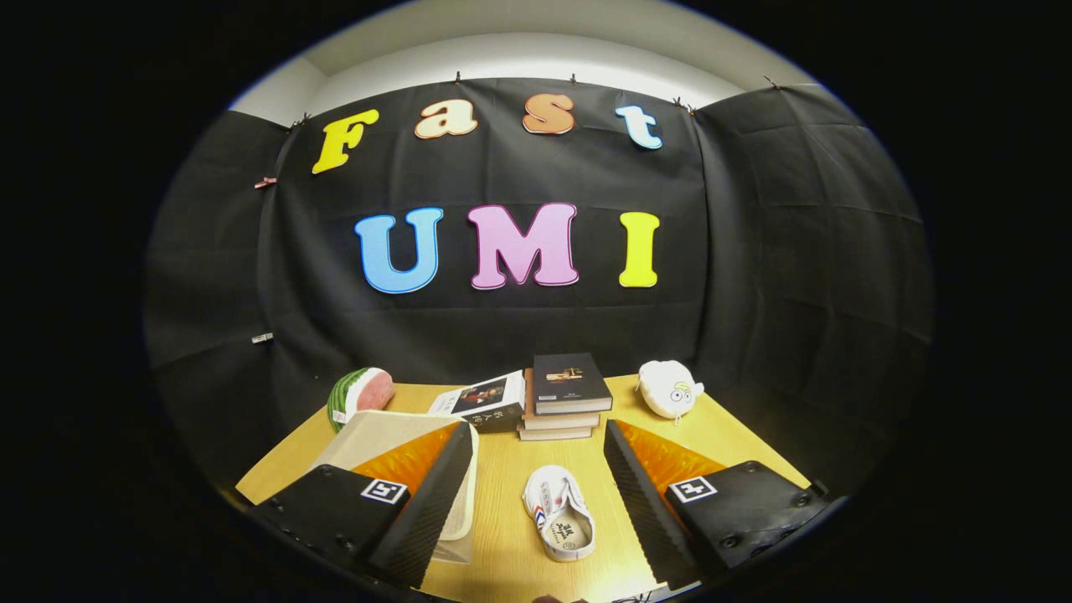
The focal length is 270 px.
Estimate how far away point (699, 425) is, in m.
0.54
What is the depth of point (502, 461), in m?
0.49
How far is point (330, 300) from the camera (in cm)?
80.1
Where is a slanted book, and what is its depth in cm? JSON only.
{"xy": [571, 390], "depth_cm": 58.2}
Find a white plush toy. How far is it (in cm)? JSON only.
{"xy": [667, 386], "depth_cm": 60.0}
